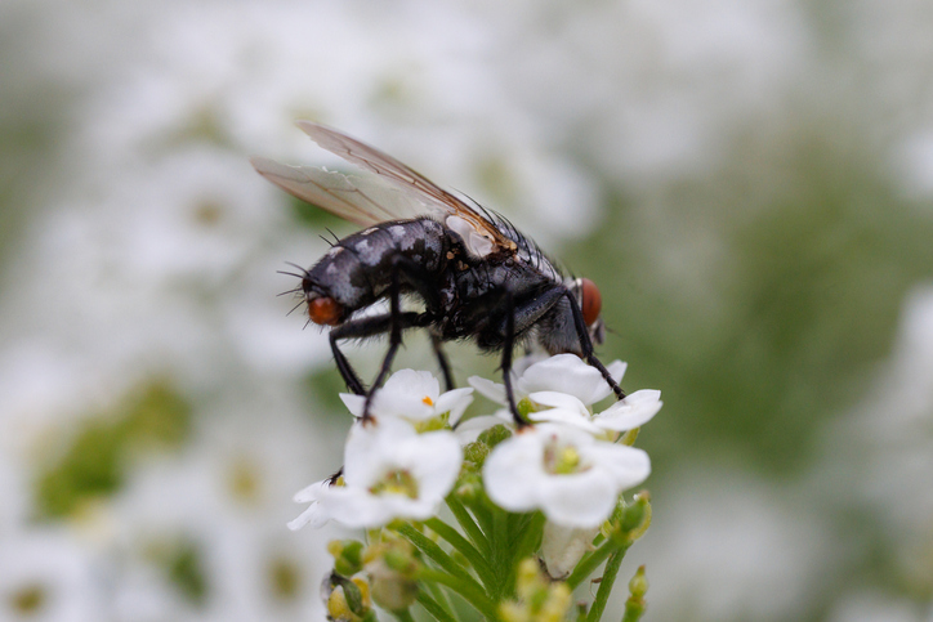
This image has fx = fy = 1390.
checking depth order, the white flower @ x=575, y=395 or the point at x=138, y=267 nearer the camera?
A) the white flower @ x=575, y=395
B) the point at x=138, y=267
Answer:
A
What is the depth separation between the blurred white flower @ x=384, y=477 and the point at x=379, y=94, the farther of the two?
A) 0.06 metres
B) 0.03 metres
Answer:
B
So how far away from us is the fly @ x=432, y=268 in this picture?
A) 0.09 metres
B) 0.05 metres
Answer:
B
Range to the point at x=450, y=313?
A) 0.03 metres
B) 0.05 metres
C) 0.15 metres
D) 0.08 metres
Answer:
B
Length of the straight line joining the blurred white flower @ x=384, y=477 and the fly @ x=432, y=268? A rough figure will do.
Answer:
0.01 metres
Camera distance of the point at x=257, y=529?
A) 0.11 metres
B) 0.42 metres
C) 0.06 metres
D) 0.22 metres
Answer:
C
Measure the point at x=379, y=94 to the white flower @ x=575, y=395, straight line. A rough figure will do.
Answer:
0.03 metres
